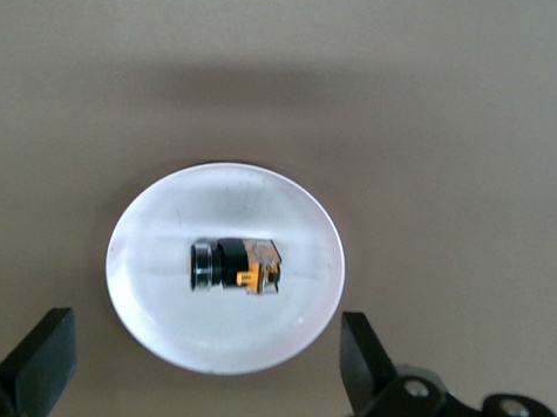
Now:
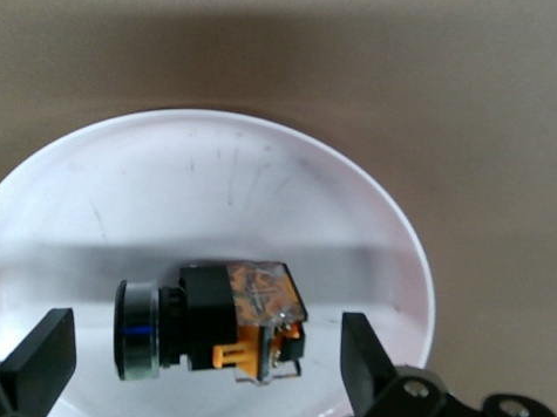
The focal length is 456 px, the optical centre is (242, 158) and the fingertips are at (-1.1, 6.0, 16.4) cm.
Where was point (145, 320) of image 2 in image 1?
[206, 262]
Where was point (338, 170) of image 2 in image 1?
[299, 194]
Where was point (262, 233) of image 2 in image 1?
[260, 223]
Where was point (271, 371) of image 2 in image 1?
[263, 289]
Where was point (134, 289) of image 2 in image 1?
[199, 248]
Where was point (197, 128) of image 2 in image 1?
[230, 170]
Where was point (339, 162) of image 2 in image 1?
[298, 189]
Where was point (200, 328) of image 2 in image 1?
[231, 265]
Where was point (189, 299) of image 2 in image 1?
[225, 252]
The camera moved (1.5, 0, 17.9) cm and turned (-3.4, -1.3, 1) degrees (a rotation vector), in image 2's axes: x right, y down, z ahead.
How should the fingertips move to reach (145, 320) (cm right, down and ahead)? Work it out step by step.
Same point in image 1: (206, 262)
Lens distortion: small
Without the rotation = (206, 262) rotated by (3.4, 1.3, -1) degrees = (218, 234)
Shift in y = 234 - 320 = -86 px
Pixels from centre = 234 - 158 = 76 px
Depth = (focal length · move down - pixels from centre · move ahead) / shift = (456 · 0 - 76 · 17.9) / (-86) = (0 - 1360.4) / (-86) = -1360.4 / (-86) = 15.8 cm
Right of the camera = (x - centre x) · depth / focal length = (145 - 242) · 15.8 / 456 = -3.4 cm
Down from the camera = (y - centre y) · depth / focal length = (320 - 158) · 15.8 / 456 = 5.6 cm
From the fingertips = (right, down, depth) - fingertips = (-3.4, 5.6, 15.8) - (-1.1, 6.0, 16.4) = (-2.3, -0.4, -0.6) cm
Between the fingers? maybe
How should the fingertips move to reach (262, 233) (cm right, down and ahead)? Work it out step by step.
Same point in image 1: (260, 223)
Lens distortion: small
Without the rotation = (260, 223) rotated by (3.4, 1.3, -1) degrees = (271, 195)
Shift in y = 195 - 233 = -38 px
Pixels from centre = 195 - 158 = 37 px
Depth = (focal length · move down - pixels from centre · move ahead) / shift = (456 · 0 - 37 · 17.9) / (-38) = (0 - 662.3) / (-38) = -662.3 / (-38) = 17.4 cm
Right of the camera = (x - centre x) · depth / focal length = (262 - 242) · 17.4 / 456 = 0.8 cm
Down from the camera = (y - centre y) · depth / focal length = (233 - 158) · 17.4 / 456 = 2.9 cm
From the fingertips = (right, down, depth) - fingertips = (0.8, 2.9, 17.4) - (-1.1, 6.0, 16.4) = (1.9, -3.1, 1.0) cm
Between the fingers? no
